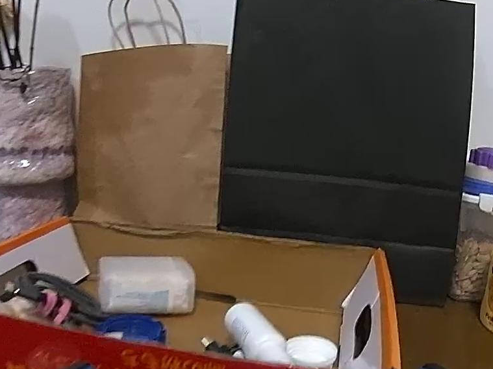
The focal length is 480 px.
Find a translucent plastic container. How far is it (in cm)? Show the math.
Pixel: (146, 283)
Endpoints: (97, 285), (195, 285)
Apparent size = 195 - 97 = 98 px
Actual size ≈ 9.1 cm
Depth = focal length × actual size / apparent size = 480 × 9.1 / 98 = 44.6 cm
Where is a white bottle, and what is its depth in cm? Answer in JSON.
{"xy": [254, 333], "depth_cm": 34.1}
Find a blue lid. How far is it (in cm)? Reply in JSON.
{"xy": [130, 325], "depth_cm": 38.0}
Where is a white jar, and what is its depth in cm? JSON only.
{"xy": [311, 349], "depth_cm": 37.2}
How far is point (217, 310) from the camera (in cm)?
46.9
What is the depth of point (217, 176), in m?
0.566
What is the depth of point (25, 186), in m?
0.573
